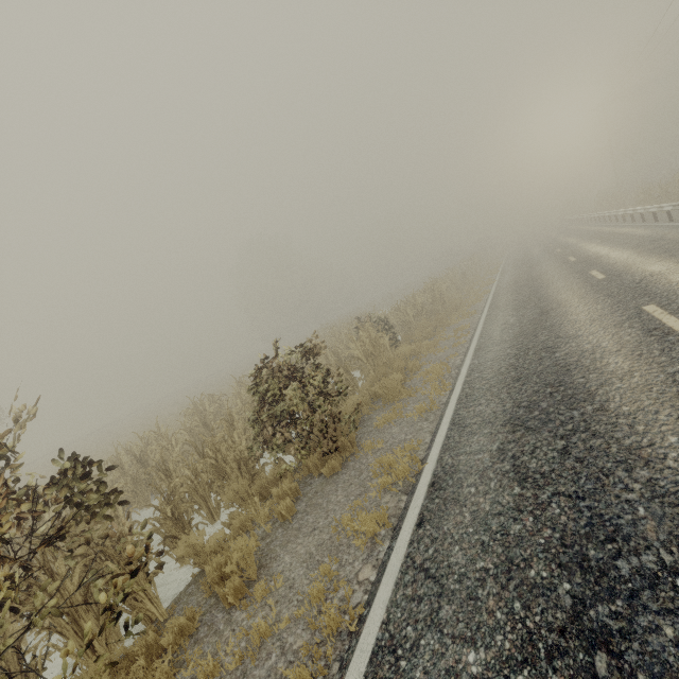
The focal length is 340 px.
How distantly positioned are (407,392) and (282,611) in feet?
18.4

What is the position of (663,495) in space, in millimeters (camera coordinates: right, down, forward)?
(2687, 1297, 2814)

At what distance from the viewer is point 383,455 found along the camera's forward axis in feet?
20.2

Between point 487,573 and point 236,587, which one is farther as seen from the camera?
point 236,587

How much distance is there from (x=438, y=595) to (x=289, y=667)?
1.54 m

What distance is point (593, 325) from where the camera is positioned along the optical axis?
6992mm

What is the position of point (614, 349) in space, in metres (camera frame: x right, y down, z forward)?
(4.54, 0.17, 5.59)

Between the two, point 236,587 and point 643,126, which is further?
point 643,126

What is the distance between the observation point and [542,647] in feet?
7.28

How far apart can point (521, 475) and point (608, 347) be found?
11.4ft

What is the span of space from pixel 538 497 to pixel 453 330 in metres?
10.0

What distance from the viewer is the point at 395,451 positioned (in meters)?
5.91

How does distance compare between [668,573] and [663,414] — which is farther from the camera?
[663,414]

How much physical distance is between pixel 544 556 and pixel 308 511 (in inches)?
140

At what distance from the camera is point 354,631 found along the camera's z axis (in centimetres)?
308

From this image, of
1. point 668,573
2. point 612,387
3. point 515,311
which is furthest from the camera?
point 515,311

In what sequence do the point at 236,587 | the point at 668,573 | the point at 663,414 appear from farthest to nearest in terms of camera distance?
the point at 236,587
the point at 663,414
the point at 668,573

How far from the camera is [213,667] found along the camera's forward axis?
3.36 meters

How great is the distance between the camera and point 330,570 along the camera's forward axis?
4.02m

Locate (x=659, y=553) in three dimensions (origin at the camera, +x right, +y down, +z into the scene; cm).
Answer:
(228, 153, 242)
